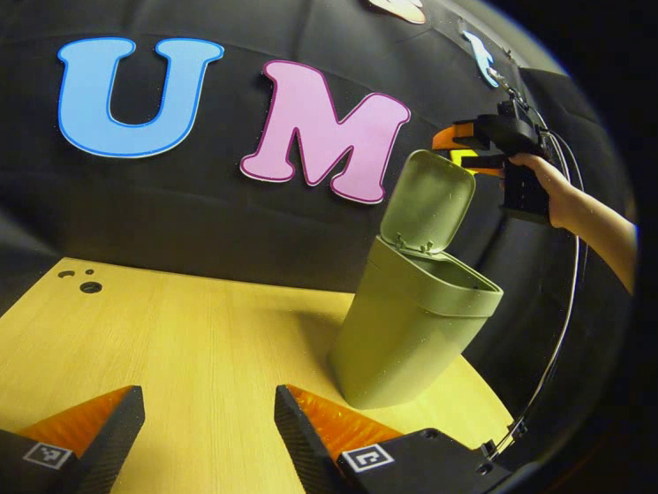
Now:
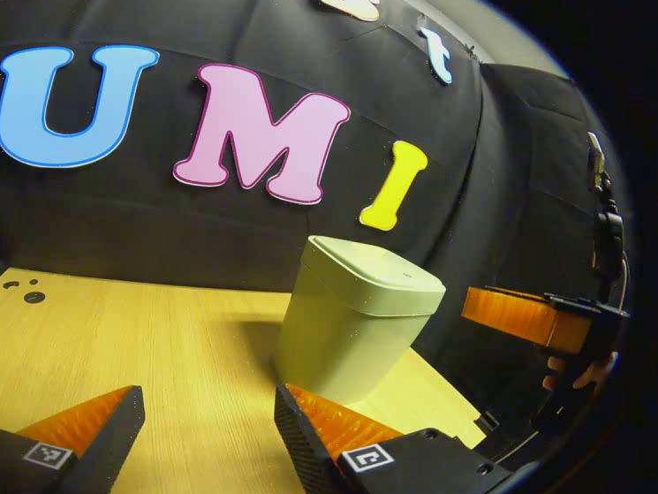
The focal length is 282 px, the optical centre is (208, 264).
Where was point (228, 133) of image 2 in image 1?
[295, 130]
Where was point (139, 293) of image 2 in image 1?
[199, 287]
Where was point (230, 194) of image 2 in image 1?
[296, 191]
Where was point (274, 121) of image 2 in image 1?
[339, 119]
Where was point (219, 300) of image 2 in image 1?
[279, 297]
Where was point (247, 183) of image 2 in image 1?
[313, 180]
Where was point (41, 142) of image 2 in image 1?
[106, 132]
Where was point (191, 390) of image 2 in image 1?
[251, 386]
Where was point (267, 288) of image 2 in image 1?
[328, 287]
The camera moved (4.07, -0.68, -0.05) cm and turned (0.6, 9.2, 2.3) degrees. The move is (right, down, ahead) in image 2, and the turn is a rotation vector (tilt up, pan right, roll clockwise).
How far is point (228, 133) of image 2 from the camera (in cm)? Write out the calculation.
Match in image 1: (295, 130)
Lens distortion: too large to triangulate
Depth by eye ~ 50.7 cm
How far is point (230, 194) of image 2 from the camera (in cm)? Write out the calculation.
Match in image 1: (296, 191)
Lens distortion: too large to triangulate
Depth by eye ~ 58.7 cm
